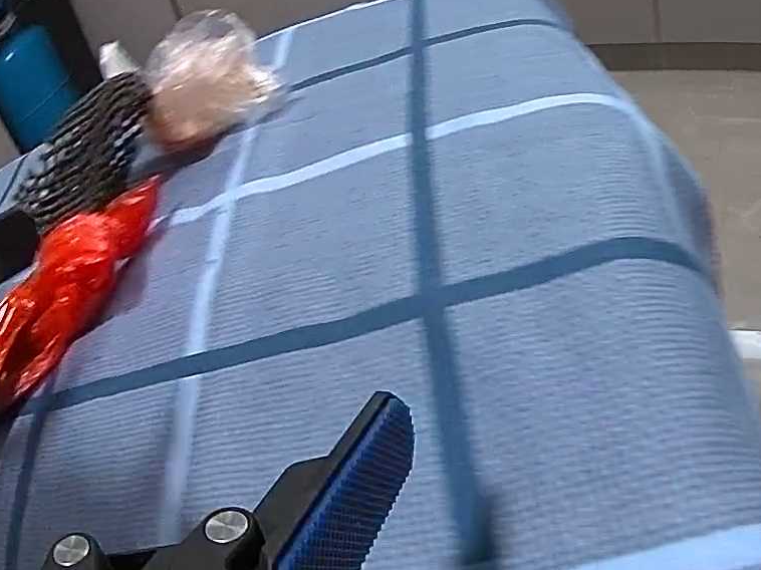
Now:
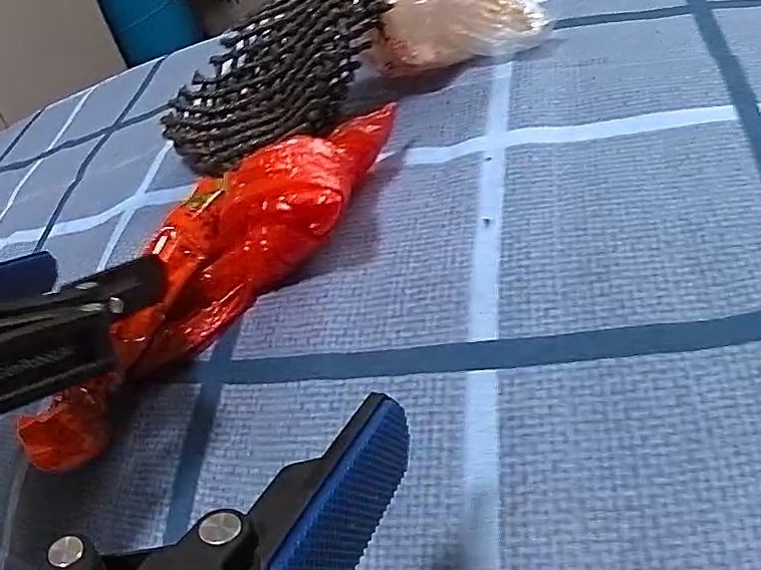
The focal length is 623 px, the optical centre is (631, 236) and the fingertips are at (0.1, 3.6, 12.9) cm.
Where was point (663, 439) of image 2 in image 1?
[291, 415]
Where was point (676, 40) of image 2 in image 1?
[384, 82]
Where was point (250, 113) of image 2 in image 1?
[69, 198]
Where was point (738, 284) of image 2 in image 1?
[368, 287]
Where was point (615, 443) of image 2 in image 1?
[261, 420]
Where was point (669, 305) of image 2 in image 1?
[315, 310]
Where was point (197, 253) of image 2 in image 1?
[27, 313]
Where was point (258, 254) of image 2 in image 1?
[63, 309]
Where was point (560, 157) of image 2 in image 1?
[271, 201]
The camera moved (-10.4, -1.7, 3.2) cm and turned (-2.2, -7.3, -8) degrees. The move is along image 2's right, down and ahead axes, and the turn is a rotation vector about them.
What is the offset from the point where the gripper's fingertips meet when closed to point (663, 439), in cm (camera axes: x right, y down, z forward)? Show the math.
In image 1: (291, 415)
Lens distortion: too large to triangulate
Depth ~ 15.8 cm
Right of the camera ~ 0.8 cm
Down from the camera ~ 5.3 cm
Offset = (right, down, depth) - fingertips = (0.8, 5.3, 15.8) - (0.1, 3.6, 12.9) = (0.7, 1.7, 2.9) cm
Between the fingers? no
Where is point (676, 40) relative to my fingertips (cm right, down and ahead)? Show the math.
In image 1: (384, 82)
Lens distortion: too large to triangulate
Depth ~ 30.4 cm
Right of the camera ~ 2.3 cm
Down from the camera ~ -9.9 cm
Offset = (right, down, depth) - fingertips = (2.3, -9.9, 30.4) - (0.1, 3.6, 12.9) = (2.2, -13.5, 17.5) cm
Between the fingers? no
